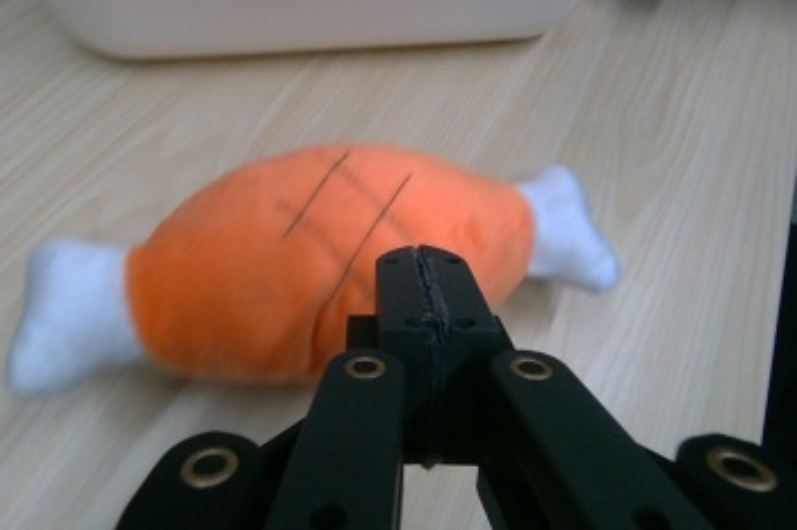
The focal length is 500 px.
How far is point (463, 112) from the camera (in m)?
0.231
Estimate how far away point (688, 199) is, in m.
0.223
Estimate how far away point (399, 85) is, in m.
0.235
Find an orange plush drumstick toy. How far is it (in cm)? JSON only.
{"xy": [224, 301], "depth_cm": 13.2}
